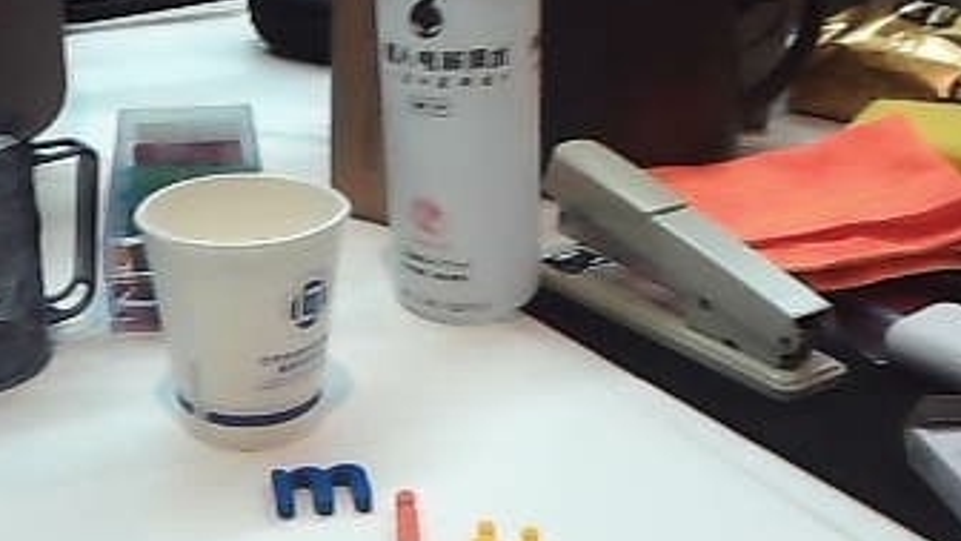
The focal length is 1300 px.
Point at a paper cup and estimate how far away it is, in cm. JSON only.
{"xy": [238, 319], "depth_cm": 44.9}
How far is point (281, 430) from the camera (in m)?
0.476
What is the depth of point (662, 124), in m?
0.696
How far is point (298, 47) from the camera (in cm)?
101.1
